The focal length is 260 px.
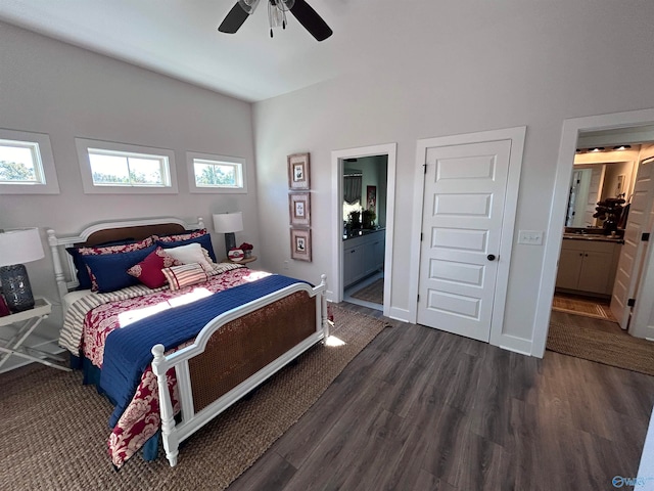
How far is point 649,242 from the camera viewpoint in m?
2.63

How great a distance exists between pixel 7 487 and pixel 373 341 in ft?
8.70

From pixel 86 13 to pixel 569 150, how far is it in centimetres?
403

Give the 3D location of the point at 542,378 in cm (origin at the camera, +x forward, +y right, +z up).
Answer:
(223, 182, -113)

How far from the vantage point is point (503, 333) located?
8.73 feet

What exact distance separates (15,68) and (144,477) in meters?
3.34

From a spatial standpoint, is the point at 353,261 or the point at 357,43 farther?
the point at 353,261

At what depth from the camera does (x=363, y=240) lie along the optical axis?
4.52 m

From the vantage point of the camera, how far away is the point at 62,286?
2.56 metres

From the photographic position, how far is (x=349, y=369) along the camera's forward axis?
7.80ft

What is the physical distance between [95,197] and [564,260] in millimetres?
6106

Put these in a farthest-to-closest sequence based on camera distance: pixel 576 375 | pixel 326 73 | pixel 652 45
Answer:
pixel 326 73 → pixel 576 375 → pixel 652 45

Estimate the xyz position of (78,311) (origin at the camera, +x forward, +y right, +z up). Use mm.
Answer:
(2170, -2050, -543)

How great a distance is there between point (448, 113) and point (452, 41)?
2.00ft

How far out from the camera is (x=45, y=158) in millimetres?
2438

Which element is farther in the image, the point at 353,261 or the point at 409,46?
the point at 353,261

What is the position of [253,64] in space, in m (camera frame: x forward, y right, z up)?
(2.89, -0.80, 1.98)

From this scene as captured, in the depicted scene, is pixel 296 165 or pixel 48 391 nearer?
pixel 48 391

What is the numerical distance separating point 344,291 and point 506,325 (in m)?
2.21

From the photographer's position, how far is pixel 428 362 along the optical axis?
2480 mm

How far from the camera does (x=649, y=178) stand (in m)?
2.76

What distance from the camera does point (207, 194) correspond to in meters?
3.75

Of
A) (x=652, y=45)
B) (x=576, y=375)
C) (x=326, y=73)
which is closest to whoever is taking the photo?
(x=652, y=45)
